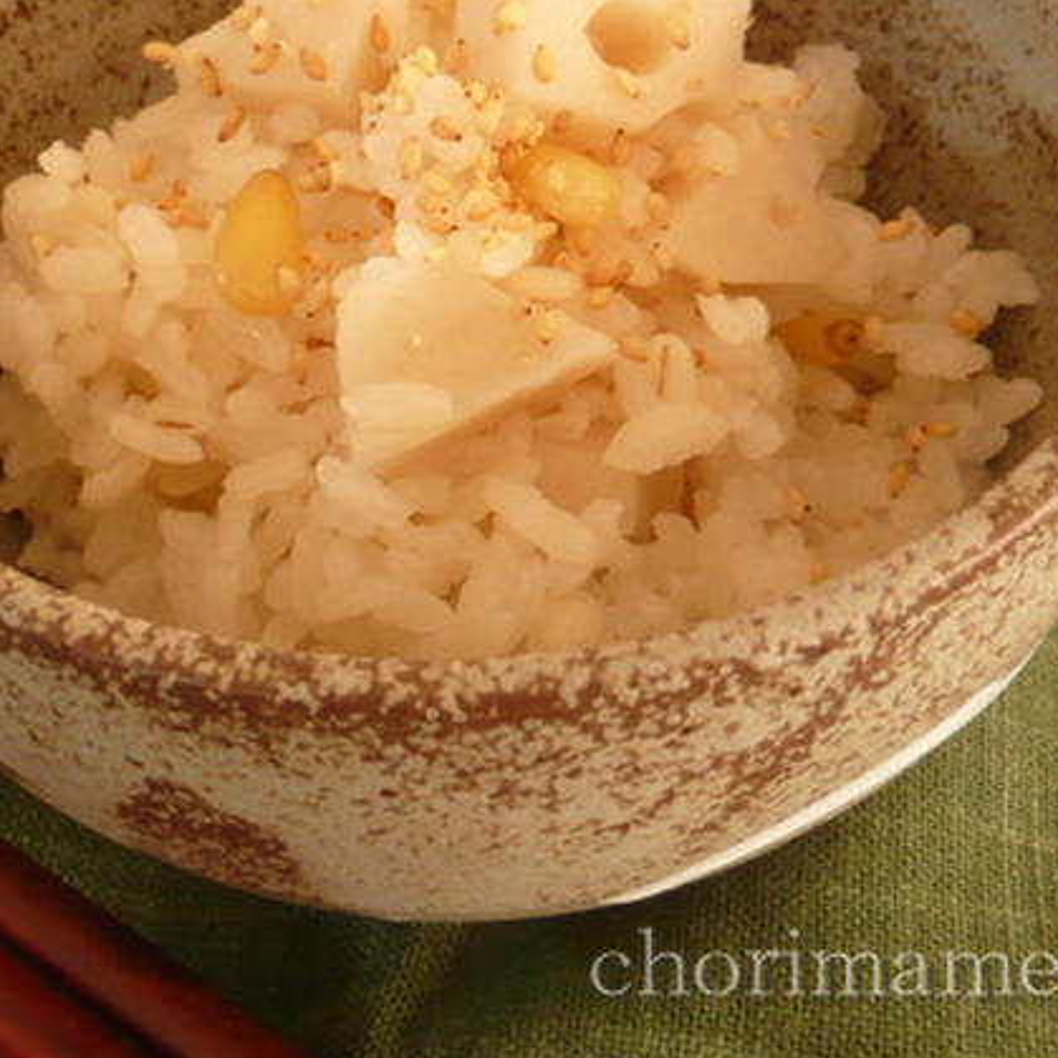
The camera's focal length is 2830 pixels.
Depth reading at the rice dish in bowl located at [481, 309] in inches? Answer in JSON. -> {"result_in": 8.0}
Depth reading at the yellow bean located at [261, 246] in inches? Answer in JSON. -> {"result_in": 8.3}
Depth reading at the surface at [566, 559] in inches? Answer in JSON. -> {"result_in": 7.8}
